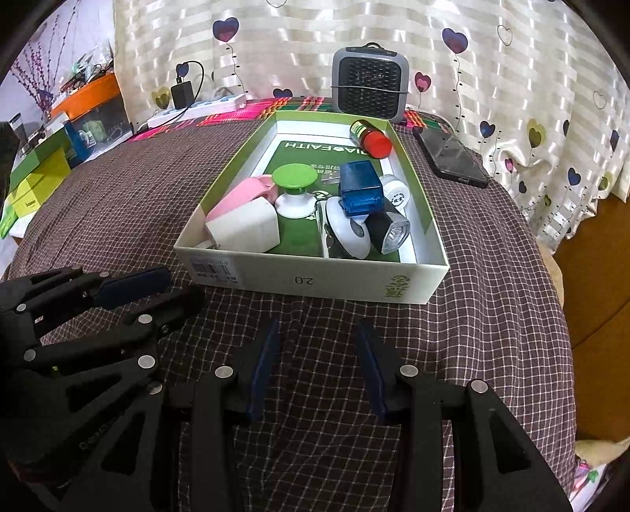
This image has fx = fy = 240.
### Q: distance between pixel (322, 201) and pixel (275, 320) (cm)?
9.9 centimetres

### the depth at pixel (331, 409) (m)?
0.096 metres

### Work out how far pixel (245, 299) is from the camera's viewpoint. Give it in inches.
5.3 inches

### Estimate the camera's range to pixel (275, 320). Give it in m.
0.112 metres

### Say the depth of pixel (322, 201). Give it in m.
0.174 metres

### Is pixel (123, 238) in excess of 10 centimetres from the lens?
yep

